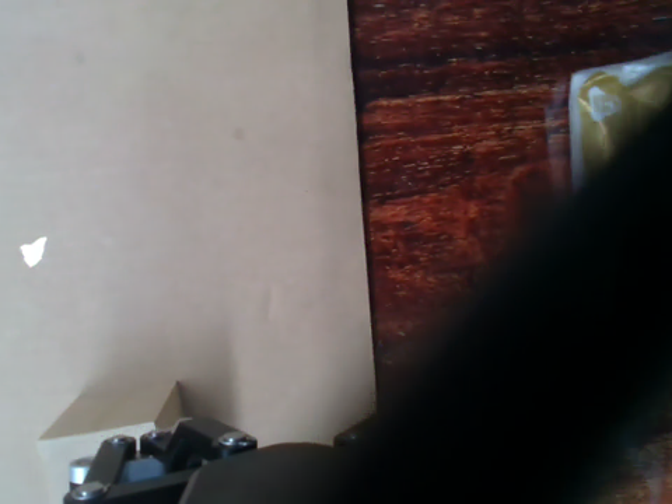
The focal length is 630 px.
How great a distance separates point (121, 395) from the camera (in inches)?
13.87

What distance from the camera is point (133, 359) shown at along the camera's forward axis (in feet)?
1.183

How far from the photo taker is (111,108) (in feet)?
1.127

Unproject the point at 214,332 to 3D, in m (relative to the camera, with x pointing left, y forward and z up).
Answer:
(0.070, 0.363, -0.047)

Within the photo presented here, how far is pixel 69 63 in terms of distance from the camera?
1.114 feet

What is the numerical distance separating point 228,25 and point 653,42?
0.238 meters

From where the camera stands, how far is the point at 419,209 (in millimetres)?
370

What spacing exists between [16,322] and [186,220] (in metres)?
0.114

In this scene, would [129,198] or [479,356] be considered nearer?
[129,198]

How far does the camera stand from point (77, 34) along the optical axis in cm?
33.8

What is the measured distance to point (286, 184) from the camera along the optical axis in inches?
13.99

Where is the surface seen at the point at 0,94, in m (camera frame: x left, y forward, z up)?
(0.183, 0.339, 0.086)

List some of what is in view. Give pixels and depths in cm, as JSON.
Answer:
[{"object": "block", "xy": [118, 412], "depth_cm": 32.5}, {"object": "cardboard", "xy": [135, 182], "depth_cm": 34.9}]

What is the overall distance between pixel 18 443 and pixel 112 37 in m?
0.237

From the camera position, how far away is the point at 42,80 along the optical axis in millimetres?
339

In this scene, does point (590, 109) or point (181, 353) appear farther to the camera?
point (181, 353)

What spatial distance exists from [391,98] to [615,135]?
119 mm
